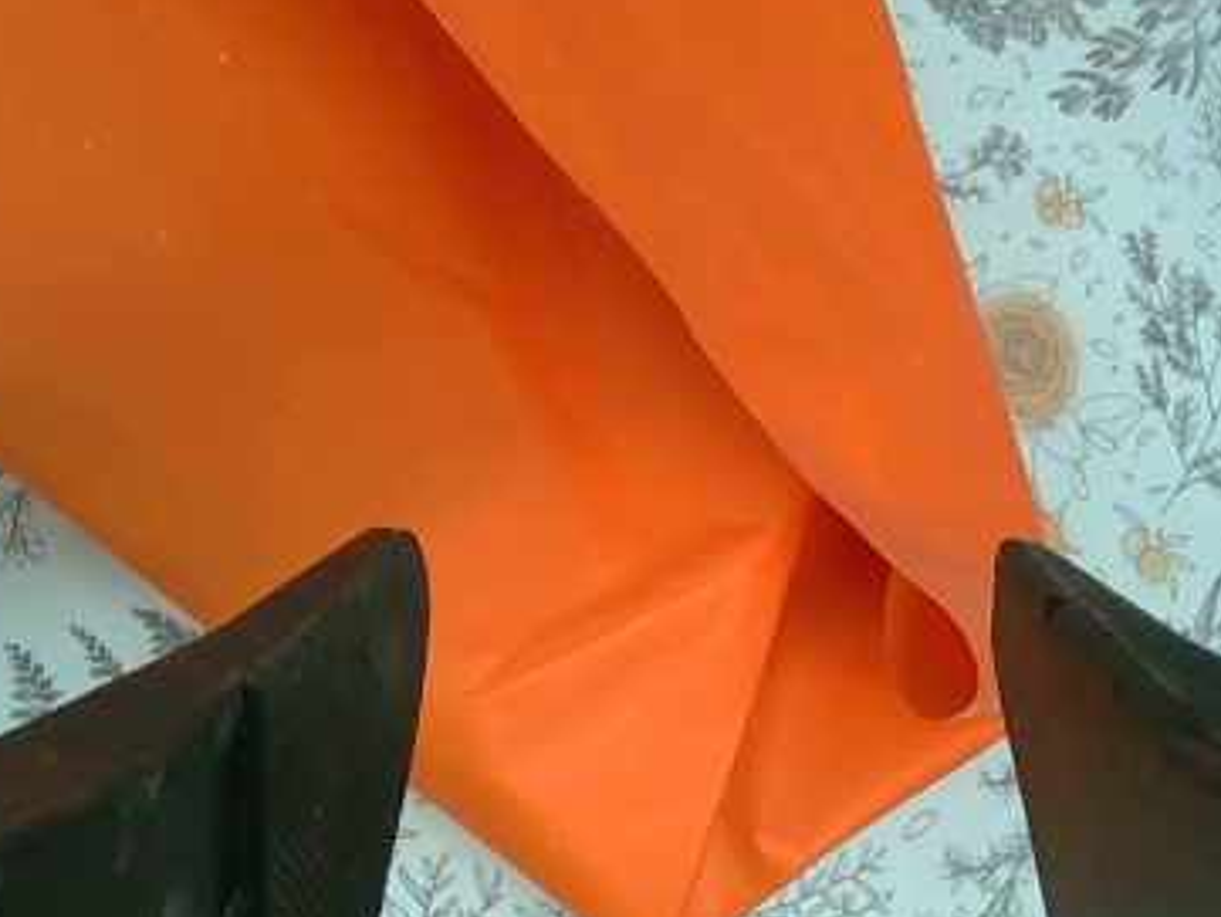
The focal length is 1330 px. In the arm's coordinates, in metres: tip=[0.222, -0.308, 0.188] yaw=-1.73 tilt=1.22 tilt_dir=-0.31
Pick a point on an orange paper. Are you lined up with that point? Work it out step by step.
Orange paper: at (289, 35)
Going straight down, the gripper lands at: (466, 680)
Gap right in the image ≈ -0.048 m
Gap up in the image ≈ 0.137 m
Image right, in the arm's axes = (cos(yaw), sin(yaw)) = (cos(-1.73), sin(-1.73)) = (-0.159, -0.987)
Image up, in the arm's axes = (-sin(yaw), cos(yaw)) = (0.987, -0.159)
Move = gap right × image right + gap up × image up = -0.048 × (-0.159, -0.987) + 0.137 × (0.987, -0.159) = (0.143, 0.026) m
Goal = tip + move = (0.222, -0.308) + (0.143, 0.026) = (0.365, -0.282) m
Length of the move = √(0.143² + 0.026²) = 0.145 m
Lined up (within 0.02 m)? 0.145 ≥ 0.02, so no
